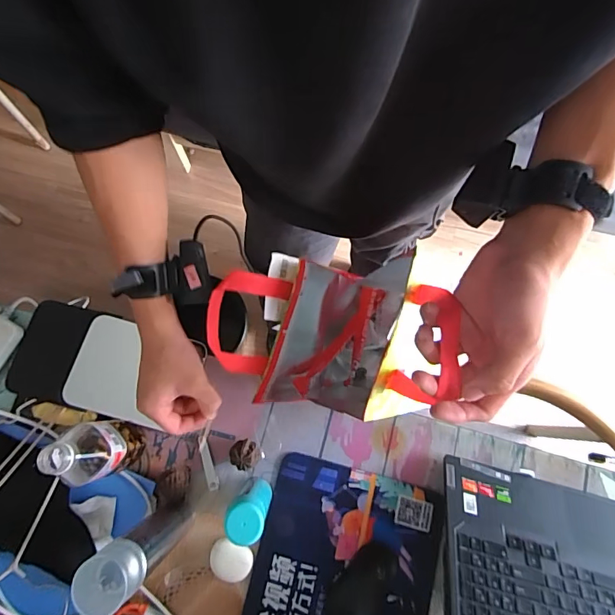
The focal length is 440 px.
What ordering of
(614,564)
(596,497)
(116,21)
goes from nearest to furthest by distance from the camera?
(116,21) < (614,564) < (596,497)

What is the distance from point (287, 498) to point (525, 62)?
1.966ft

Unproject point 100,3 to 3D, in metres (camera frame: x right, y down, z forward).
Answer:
(-0.106, -0.156, 0.216)

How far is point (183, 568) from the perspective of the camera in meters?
0.632

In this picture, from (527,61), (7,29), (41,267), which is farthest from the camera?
(41,267)

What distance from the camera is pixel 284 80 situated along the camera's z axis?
264 millimetres

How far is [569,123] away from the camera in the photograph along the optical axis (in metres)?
0.333

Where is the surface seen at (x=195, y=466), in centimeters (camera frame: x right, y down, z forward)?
(-17.0, 23.9, 66.8)

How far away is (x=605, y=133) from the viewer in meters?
0.321

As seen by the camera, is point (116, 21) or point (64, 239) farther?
point (64, 239)

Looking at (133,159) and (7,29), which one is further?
(133,159)

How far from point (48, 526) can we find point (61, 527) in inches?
0.96

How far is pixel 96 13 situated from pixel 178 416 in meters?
0.391

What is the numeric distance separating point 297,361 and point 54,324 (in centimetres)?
41.1

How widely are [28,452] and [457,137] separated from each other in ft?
2.242

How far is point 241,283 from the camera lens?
0.486m

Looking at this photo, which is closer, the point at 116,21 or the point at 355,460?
the point at 116,21

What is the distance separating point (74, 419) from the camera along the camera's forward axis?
2.178ft

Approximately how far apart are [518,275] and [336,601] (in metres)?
0.531

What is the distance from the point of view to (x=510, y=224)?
0.358 m

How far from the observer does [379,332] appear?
751mm

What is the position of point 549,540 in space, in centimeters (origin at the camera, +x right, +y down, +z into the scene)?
(30.8, 29.7, 59.0)

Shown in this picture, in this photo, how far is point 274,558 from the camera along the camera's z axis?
2.094ft
